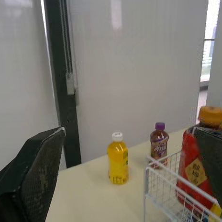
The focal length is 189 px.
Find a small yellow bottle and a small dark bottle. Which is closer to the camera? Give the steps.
Small yellow bottle: pixel (118, 165), depth: about 52.3 cm
Small dark bottle: pixel (159, 145), depth: about 58.0 cm
Comparison: 52.3 < 58.0
Closer: small yellow bottle
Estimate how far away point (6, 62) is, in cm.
59.4
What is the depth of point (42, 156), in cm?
7.2
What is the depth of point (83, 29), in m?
0.69
